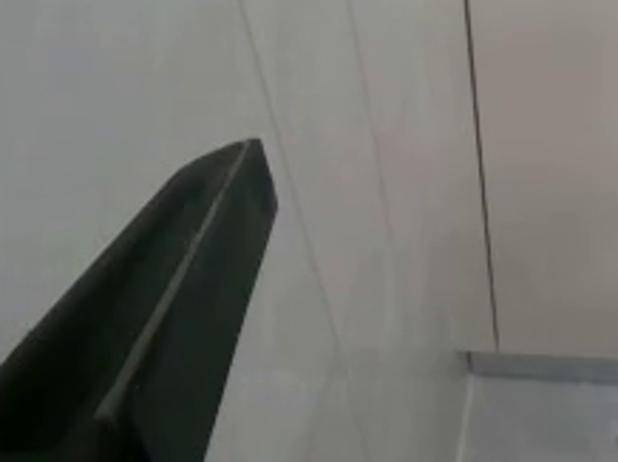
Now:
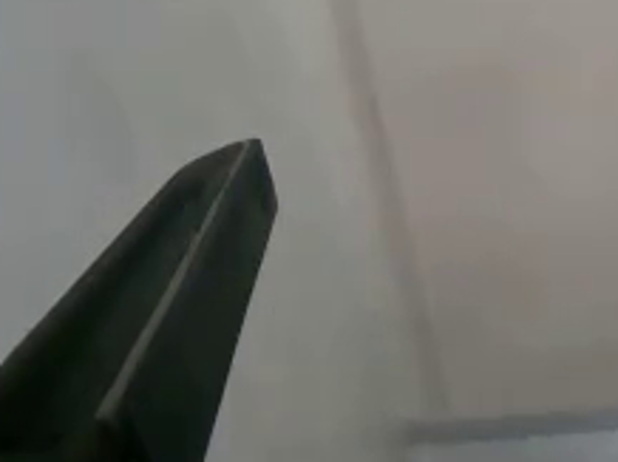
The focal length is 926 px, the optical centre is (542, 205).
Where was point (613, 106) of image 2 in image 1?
out of view
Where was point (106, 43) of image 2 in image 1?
out of view
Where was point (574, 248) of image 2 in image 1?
out of view
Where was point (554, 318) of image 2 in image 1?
out of view
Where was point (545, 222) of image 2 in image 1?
out of view
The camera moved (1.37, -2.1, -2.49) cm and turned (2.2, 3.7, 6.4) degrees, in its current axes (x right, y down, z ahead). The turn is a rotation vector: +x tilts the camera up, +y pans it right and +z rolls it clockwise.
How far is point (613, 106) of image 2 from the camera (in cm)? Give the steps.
Match in image 1: out of view, so can't triangulate
Depth ≈ 55.0 cm
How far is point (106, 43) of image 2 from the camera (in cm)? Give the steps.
Match in image 1: out of view, so can't triangulate
Depth ≈ 29.5 cm
